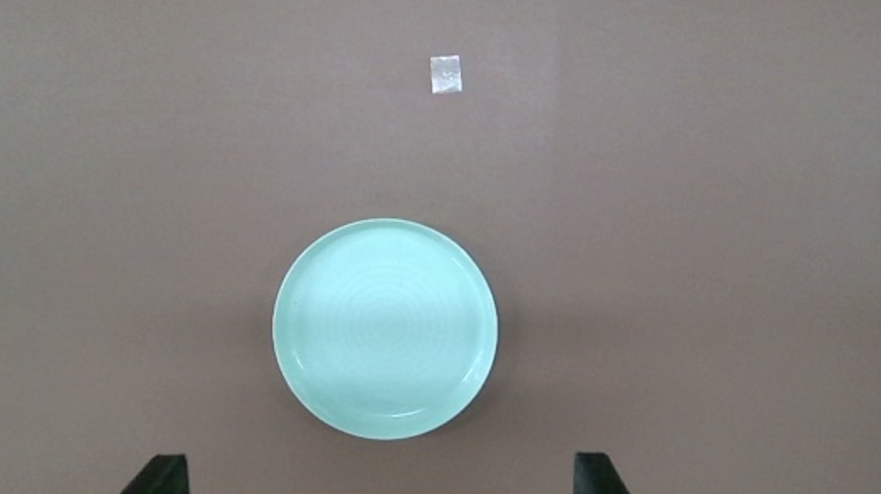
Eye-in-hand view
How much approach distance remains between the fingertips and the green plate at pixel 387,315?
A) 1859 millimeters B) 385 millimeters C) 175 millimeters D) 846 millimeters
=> B
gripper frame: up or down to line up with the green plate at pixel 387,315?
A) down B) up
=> A
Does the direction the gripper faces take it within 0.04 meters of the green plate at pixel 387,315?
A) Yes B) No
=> B
